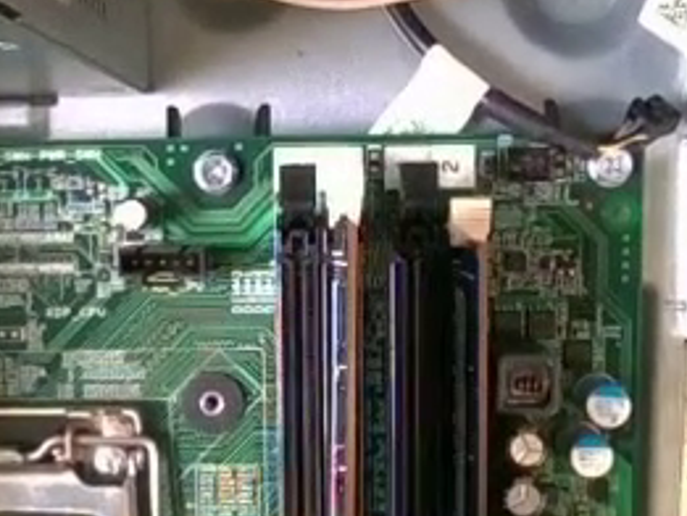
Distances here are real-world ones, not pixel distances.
Straight-line distance, the spot at x=240, y=388 to the spot at x=469, y=388?
=> Roughly 4.4 cm
How far away does the spot at x=77, y=122 sit from the point where this was shot?
=> Roughly 19.8 cm
So how far is the spot at x=585, y=246 from the spot at x=354, y=501?
=> Roughly 6.5 cm
Estimate the camera's range to the spot at x=469, y=388.
=> Roughly 18.2 cm
